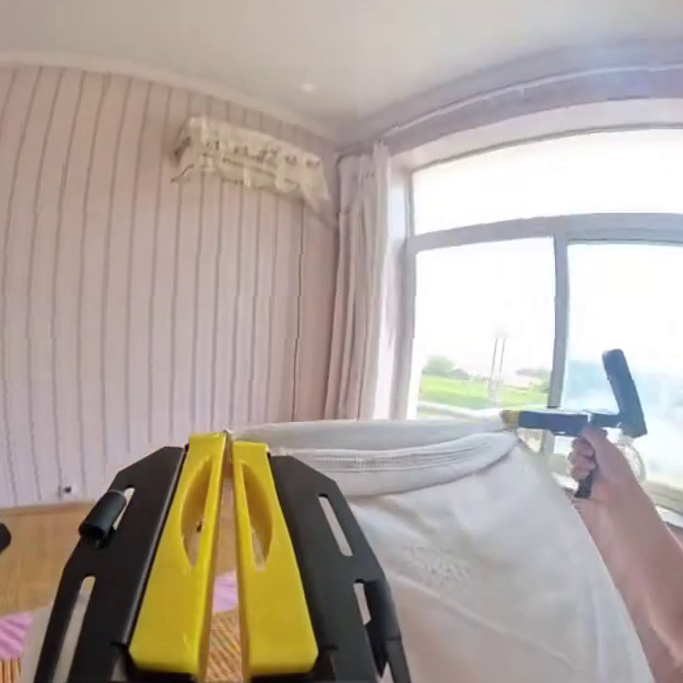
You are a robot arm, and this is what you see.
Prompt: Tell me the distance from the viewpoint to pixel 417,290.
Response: 2615 mm.

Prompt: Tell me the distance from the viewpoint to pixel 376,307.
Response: 2458 mm.

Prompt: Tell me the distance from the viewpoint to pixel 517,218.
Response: 2173 mm.

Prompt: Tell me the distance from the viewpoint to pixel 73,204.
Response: 1420 mm.

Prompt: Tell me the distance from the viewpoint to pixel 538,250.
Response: 2093 mm.

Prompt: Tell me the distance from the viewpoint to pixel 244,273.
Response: 2118 mm.

